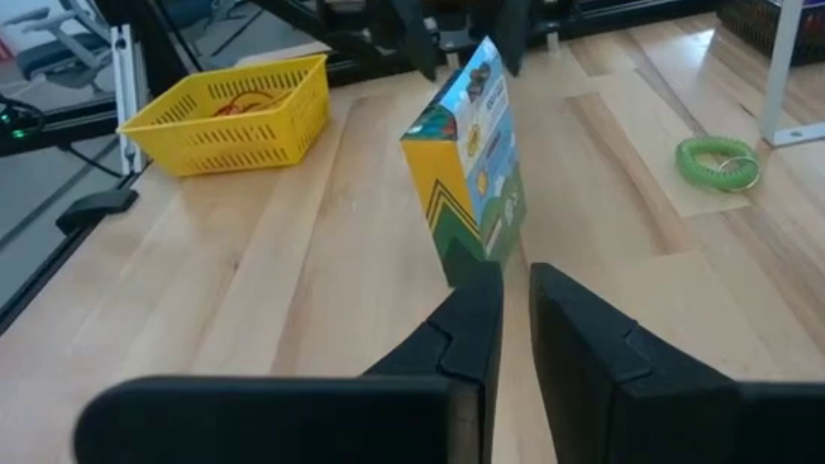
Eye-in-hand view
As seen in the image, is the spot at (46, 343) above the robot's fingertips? No.
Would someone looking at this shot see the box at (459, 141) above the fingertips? Yes.
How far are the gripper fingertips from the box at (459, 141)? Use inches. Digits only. 4.3
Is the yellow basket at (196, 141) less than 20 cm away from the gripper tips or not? No.
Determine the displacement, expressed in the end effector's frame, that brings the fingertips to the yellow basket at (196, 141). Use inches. left by 9.4, then down by 1.6, then forward by 11.4
